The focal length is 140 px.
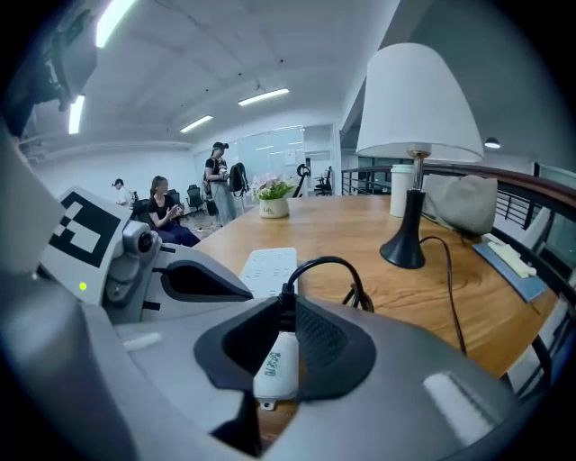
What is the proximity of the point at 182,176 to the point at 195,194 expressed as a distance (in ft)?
2.724

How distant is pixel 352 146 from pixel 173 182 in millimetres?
6698

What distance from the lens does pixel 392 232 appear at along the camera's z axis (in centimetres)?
32.5

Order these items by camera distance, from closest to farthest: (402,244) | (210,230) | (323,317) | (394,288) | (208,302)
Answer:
1. (323,317)
2. (208,302)
3. (394,288)
4. (402,244)
5. (210,230)

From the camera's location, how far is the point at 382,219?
16.69 inches

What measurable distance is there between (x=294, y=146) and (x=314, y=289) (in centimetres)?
420.0

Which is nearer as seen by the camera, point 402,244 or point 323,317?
point 323,317

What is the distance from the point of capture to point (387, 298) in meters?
0.155

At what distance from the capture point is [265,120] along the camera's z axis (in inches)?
131.15

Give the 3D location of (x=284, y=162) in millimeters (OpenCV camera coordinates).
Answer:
(-125, -2016, 3774)

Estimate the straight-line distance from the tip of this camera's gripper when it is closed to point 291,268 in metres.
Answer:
0.097

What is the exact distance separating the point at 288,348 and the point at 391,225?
0.438m

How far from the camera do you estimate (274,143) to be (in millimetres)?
3598

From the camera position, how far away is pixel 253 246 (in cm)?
34.6

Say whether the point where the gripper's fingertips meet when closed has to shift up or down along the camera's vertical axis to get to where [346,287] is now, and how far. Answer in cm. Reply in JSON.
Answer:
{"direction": "down", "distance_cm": 3.3}

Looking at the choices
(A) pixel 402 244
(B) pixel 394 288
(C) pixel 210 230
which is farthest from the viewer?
(C) pixel 210 230

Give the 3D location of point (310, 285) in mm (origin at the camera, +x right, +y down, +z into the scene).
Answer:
(34, 86, 201)

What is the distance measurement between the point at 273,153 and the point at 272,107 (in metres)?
1.389

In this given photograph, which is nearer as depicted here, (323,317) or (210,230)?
(323,317)

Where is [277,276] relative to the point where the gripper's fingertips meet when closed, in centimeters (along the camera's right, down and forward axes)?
(-0.9, 1.3, 8.2)

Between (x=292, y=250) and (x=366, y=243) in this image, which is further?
(x=366, y=243)

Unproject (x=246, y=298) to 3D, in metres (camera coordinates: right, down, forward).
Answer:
(-0.043, 0.068, 0.125)

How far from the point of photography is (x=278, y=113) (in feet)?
10.486

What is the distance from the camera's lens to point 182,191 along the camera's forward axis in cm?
410.3

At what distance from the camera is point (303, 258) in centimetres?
27.2

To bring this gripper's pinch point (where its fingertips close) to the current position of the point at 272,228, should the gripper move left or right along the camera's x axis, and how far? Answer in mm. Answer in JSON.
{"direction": "left", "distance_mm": 49}

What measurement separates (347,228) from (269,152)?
413.9 centimetres
